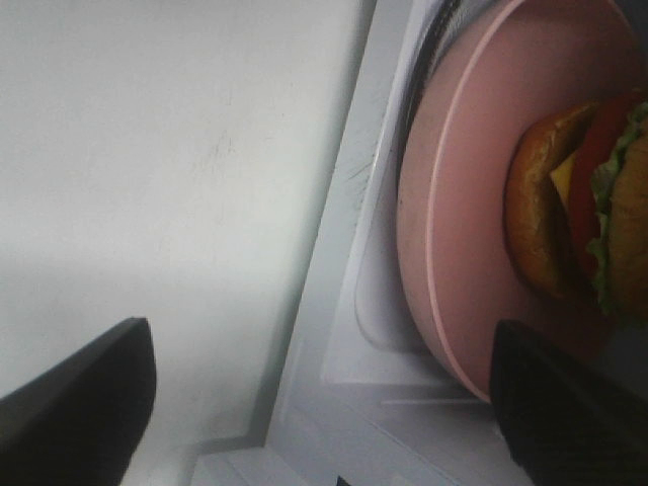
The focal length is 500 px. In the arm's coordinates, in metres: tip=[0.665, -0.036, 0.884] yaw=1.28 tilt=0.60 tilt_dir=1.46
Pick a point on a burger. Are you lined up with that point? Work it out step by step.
Burger: at (577, 182)
Going straight down, the gripper lands at: (156, 231)
Offset right in the picture ~ 0.157 m
Offset up in the picture ~ 0.022 m
Picture right, in the arm's axes = (cos(yaw), sin(yaw)) = (cos(1.28), sin(1.28)) = (0.287, 0.958)
Picture up, in the arm's axes = (-sin(yaw), cos(yaw)) = (-0.958, 0.287)
Move = offset right * picture right + offset up * picture up = 0.157 * (0.287, 0.958) + 0.022 * (-0.958, 0.287) = (0.024, 0.157) m
Target = tip + move = (0.665, -0.036) + (0.024, 0.157) = (0.689, 0.121) m
Length of the move = sqrt(0.024**2 + 0.157**2) = 0.159 m
Lined up (within 0.02 m)? 0.159 >= 0.02, so no
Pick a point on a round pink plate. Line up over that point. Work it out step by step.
Round pink plate: at (534, 58)
Going straight down, the gripper lands at: (156, 231)
Offset right in the picture ~ 0.183 m
Offset up in the picture ~ 0.077 m
Picture right, in the arm's axes = (cos(yaw), sin(yaw)) = (cos(1.28), sin(1.28)) = (0.287, 0.958)
Picture up, in the arm's axes = (-sin(yaw), cos(yaw)) = (-0.958, 0.287)
Move = offset right * picture right + offset up * picture up = 0.183 * (0.287, 0.958) + 0.077 * (-0.958, 0.287) = (-0.021, 0.197) m
Target = tip + move = (0.665, -0.036) + (-0.021, 0.197) = (0.644, 0.161) m
Length of the move = sqrt((-0.021)**2 + 0.197**2) = 0.198 m
Already lined up (within 0.02 m)? 0.198 >= 0.02, so no
